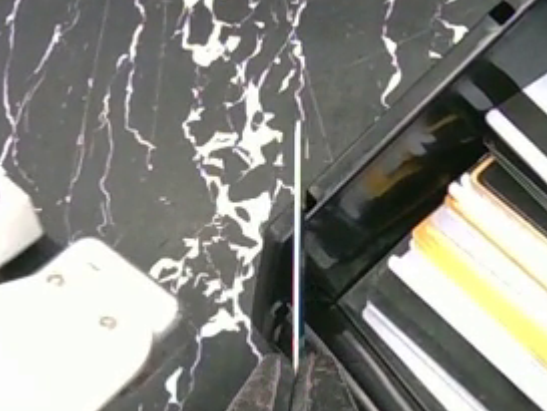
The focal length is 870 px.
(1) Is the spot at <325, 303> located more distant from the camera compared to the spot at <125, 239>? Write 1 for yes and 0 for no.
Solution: 0
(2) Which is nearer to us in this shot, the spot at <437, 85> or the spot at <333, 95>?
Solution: the spot at <437, 85>
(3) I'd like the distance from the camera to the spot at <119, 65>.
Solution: ~440 mm
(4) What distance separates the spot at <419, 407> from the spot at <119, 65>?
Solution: ~228 mm
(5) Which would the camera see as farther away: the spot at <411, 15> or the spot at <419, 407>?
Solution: the spot at <411, 15>
